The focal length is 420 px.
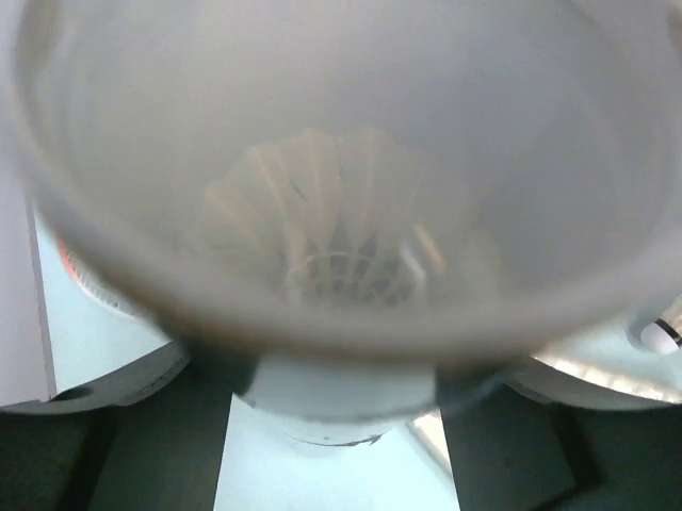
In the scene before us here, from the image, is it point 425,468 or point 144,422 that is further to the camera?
point 425,468

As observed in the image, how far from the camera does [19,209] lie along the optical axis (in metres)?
0.526

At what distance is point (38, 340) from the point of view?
0.474m

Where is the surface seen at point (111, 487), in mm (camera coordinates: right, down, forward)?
(-39, 38, 69)

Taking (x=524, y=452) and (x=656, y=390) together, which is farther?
(x=656, y=390)

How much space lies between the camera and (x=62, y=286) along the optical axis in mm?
474

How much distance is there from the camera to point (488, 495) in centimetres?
10.3

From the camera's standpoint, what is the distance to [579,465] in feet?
0.202

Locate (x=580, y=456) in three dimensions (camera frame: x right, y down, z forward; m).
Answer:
(0.035, 0.029, 0.061)

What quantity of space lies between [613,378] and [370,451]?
219 millimetres

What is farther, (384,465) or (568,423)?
(384,465)

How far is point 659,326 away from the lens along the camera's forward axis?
1.143 feet

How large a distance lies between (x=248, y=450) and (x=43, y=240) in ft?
1.155

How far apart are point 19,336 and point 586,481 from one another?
1.952 ft

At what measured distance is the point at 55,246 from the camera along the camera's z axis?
1.603 feet

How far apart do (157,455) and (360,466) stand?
13.27 inches

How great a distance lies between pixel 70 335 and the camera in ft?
1.508

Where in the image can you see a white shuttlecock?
(325, 228)

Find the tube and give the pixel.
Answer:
[341,139]
